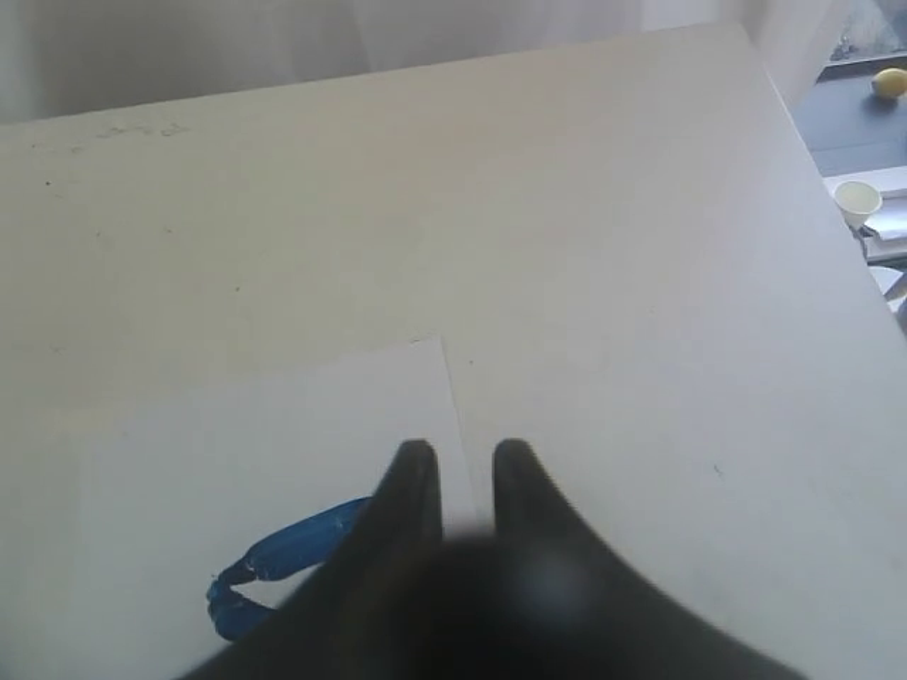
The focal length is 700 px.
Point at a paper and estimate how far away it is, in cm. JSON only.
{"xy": [228, 463], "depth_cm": 38.6}
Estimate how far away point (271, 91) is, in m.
0.545
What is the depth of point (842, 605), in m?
0.321
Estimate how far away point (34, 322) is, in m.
0.451
